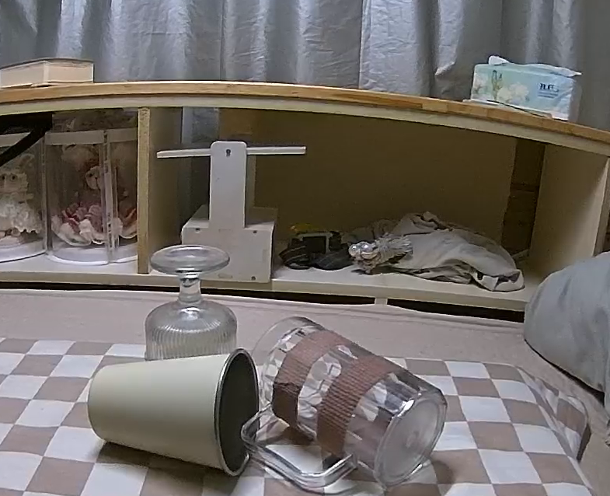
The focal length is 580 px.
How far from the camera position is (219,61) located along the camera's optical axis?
1.077 m

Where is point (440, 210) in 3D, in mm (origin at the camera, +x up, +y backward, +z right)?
(76, -1074, 252)

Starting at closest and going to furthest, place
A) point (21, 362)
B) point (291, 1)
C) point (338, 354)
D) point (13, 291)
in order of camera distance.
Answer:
point (338, 354) → point (21, 362) → point (13, 291) → point (291, 1)

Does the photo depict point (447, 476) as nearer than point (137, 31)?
Yes

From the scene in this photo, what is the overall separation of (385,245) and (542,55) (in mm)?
563

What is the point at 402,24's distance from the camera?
1.047 metres

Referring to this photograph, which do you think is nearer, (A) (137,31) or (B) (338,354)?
(B) (338,354)

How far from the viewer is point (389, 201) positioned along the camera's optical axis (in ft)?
3.486

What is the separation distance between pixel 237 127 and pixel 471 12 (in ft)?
1.674

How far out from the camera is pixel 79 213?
90.3 centimetres

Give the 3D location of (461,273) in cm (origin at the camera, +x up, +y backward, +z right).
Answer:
(-3.5, -90.6, 25.0)

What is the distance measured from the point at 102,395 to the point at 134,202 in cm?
58.9

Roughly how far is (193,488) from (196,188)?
2.325 ft

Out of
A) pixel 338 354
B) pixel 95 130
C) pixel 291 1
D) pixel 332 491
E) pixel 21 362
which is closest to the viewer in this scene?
pixel 332 491

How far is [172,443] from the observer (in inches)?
13.64

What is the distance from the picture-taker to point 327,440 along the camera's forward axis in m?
0.363

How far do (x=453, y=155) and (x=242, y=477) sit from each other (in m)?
0.827

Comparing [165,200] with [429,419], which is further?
[165,200]

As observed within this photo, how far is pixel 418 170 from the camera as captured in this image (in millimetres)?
1055

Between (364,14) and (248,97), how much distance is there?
0.408 meters

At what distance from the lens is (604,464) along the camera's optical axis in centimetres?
52.8

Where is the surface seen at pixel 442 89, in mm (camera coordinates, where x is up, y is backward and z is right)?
(316, -1086, 265)

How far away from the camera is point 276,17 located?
1047 mm
